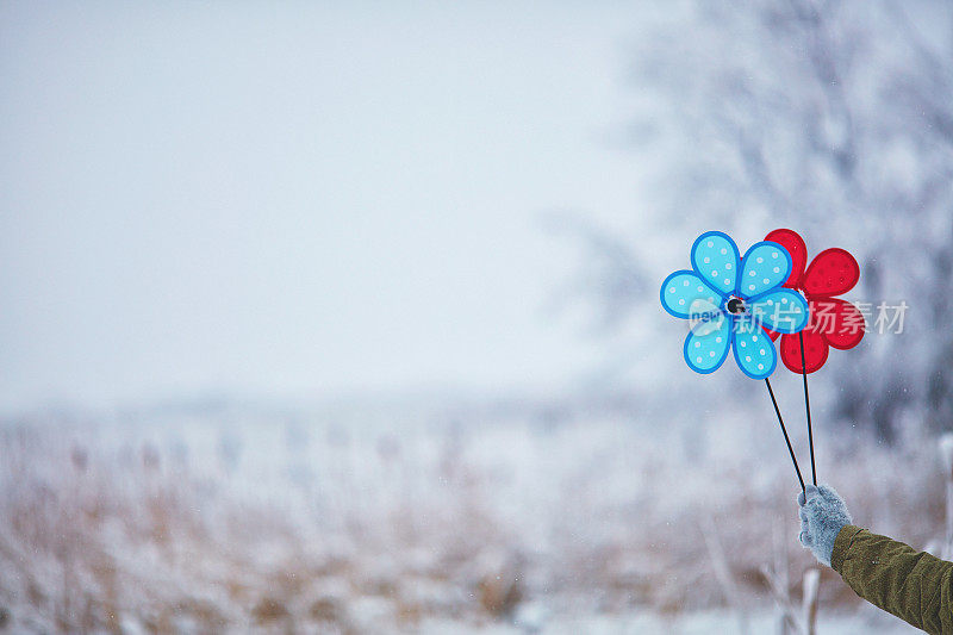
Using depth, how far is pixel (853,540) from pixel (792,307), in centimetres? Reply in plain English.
Approximately 27.5 centimetres.
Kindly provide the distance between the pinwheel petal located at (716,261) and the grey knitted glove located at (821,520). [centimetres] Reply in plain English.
About 33.5 centimetres apart.
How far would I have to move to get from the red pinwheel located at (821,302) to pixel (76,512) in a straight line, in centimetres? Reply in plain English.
Roughly 131.2 centimetres.
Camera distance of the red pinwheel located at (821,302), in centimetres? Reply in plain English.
The camera is 99.9 centimetres from the red pinwheel located at (821,302).
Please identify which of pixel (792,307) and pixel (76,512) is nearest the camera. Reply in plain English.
The nearer one is pixel (792,307).
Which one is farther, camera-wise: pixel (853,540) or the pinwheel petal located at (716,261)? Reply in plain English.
That would be the pinwheel petal located at (716,261).
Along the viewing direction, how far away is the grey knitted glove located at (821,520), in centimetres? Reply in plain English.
The depth is 87.2 centimetres.
